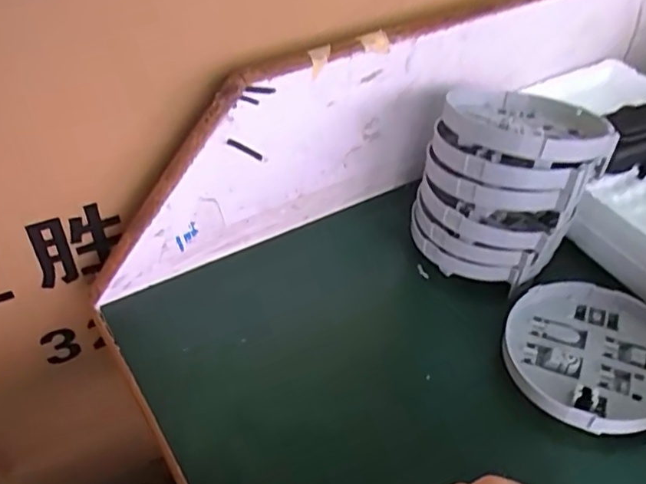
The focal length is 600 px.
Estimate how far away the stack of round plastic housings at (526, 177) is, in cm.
42.2
